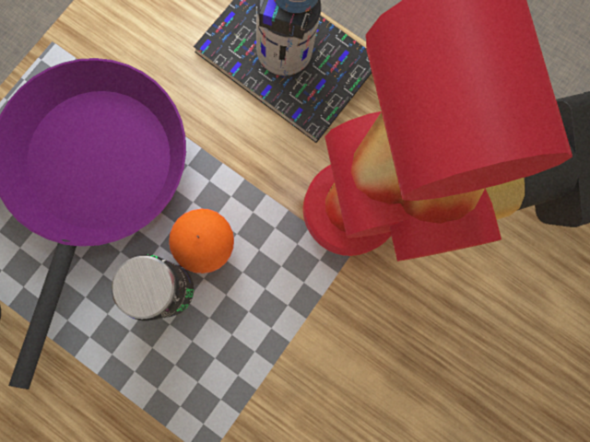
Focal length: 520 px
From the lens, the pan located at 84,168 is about 26.1in away.
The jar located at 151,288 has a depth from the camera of 19.8in.
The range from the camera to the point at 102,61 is 25.4in.
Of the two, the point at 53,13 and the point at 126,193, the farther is the point at 53,13.
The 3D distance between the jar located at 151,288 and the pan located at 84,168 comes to 9.8in.
